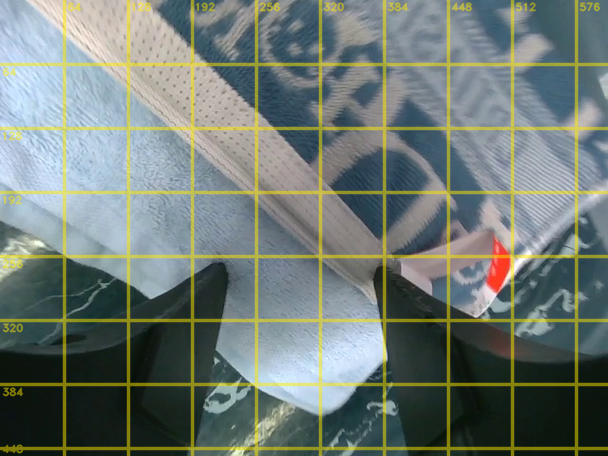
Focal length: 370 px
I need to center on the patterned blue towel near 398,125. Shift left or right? Right.
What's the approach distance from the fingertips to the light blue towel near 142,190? Roughly 1.2 cm.
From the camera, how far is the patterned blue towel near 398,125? It's about 13.5 cm away.
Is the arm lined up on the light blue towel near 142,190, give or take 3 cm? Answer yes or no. No
